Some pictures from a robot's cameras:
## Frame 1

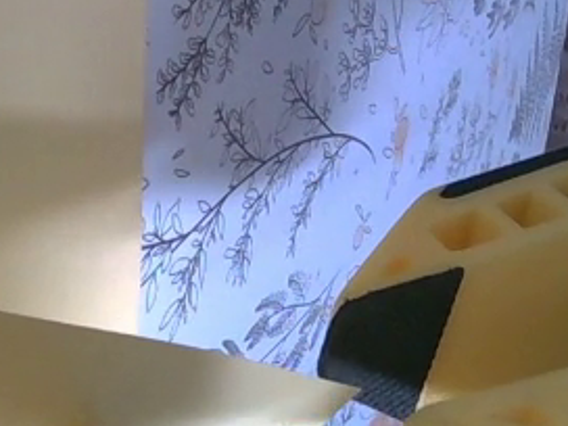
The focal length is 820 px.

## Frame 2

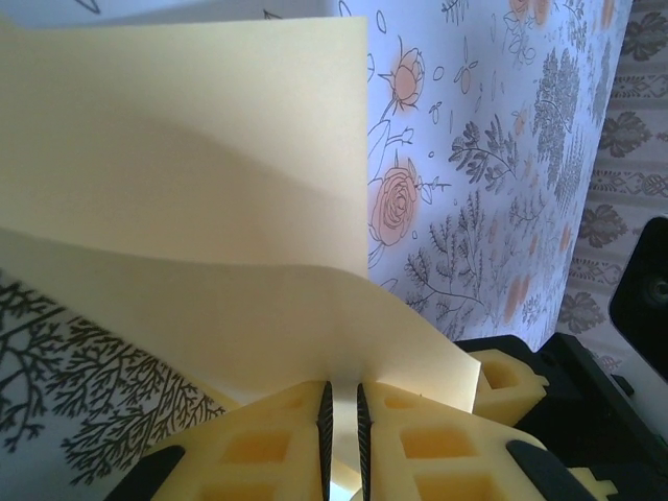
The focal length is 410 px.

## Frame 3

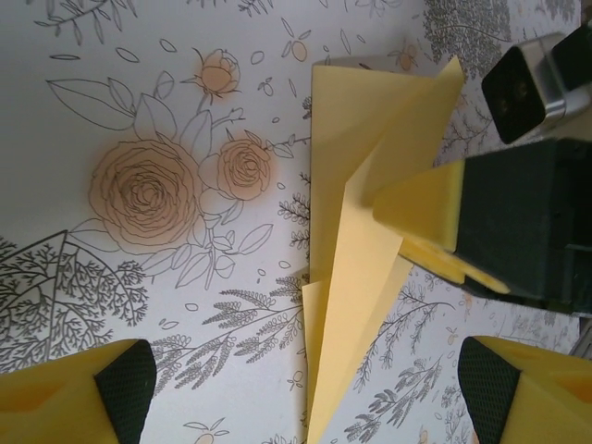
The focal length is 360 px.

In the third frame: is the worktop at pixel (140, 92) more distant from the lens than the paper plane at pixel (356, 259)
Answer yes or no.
No
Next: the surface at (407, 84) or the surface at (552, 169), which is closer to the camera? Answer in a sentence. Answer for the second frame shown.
The surface at (407, 84) is closer to the camera.
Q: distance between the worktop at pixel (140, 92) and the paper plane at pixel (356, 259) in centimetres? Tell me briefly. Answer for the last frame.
Around 11.6 cm.
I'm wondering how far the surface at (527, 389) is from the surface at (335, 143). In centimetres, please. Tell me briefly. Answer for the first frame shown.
13.0 cm or so.
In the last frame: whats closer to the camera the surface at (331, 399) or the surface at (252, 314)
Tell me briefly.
The surface at (252, 314), by the look of it.
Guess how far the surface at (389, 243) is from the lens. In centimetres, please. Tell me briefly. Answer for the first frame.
14.2 cm or so.
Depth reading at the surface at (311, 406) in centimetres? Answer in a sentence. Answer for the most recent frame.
The camera is 18.0 cm from the surface at (311, 406).
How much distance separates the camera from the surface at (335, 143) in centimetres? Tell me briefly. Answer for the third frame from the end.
Close to 23.0 cm.
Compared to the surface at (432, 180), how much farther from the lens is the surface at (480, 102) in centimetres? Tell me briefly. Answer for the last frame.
16.2 cm farther.
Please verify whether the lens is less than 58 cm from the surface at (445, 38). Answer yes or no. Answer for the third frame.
Yes
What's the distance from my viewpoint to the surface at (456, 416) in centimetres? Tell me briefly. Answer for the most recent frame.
29.5 cm, roughly.
